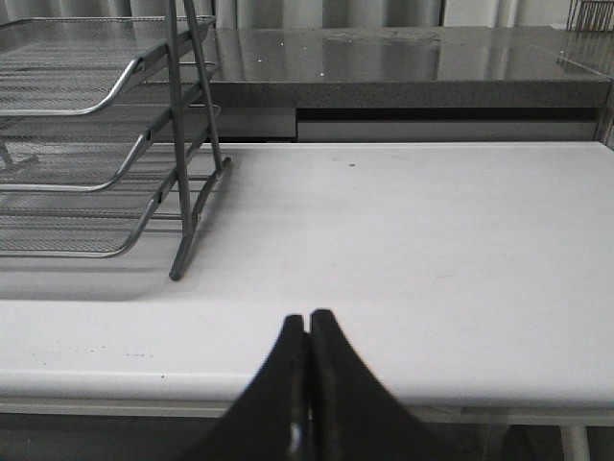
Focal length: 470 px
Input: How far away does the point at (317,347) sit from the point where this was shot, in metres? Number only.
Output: 0.093
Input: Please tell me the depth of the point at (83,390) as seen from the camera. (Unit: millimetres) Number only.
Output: 337
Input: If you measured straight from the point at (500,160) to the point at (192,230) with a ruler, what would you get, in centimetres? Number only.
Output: 44.1
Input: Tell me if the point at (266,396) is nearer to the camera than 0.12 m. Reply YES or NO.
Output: YES.
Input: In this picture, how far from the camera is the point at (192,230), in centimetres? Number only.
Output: 48.3
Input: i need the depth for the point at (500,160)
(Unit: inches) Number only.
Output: 26.3
